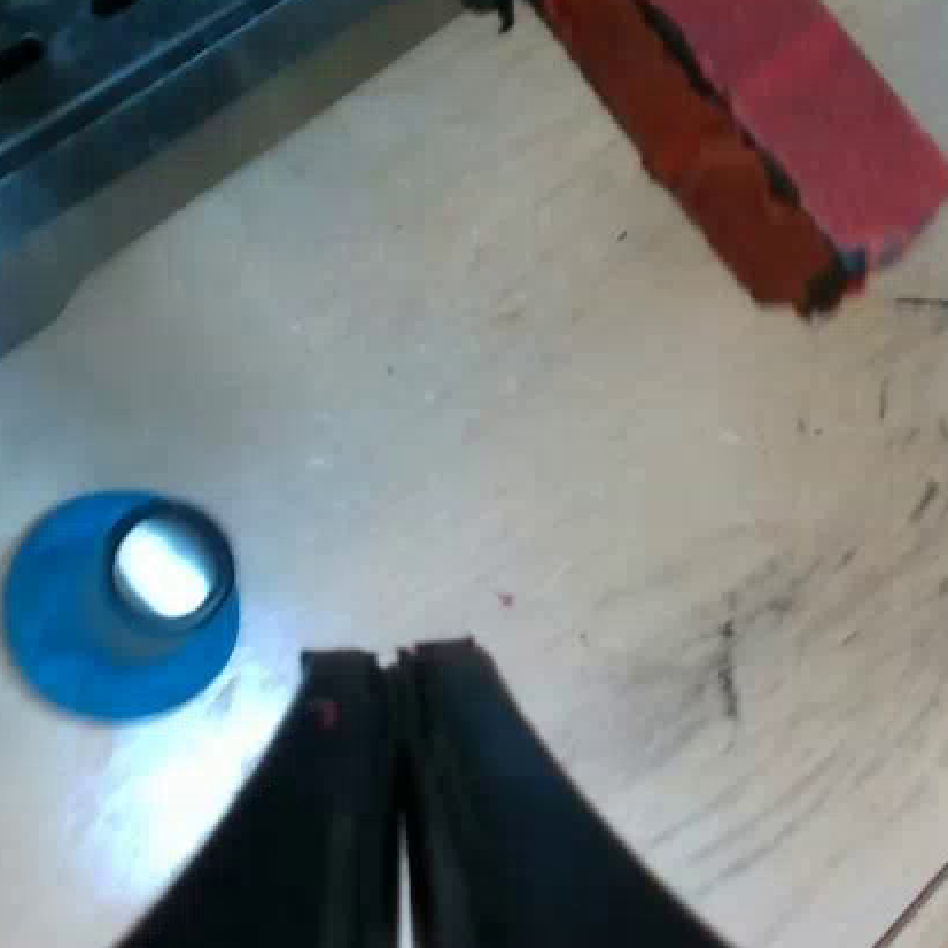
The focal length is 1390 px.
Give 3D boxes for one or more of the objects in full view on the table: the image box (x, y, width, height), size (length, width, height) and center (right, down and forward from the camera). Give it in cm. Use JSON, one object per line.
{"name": "blue round knob", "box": [2, 491, 237, 227], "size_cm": [4.8, 3.9, 7.1], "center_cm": [-7.0, 2.6, 27.0]}

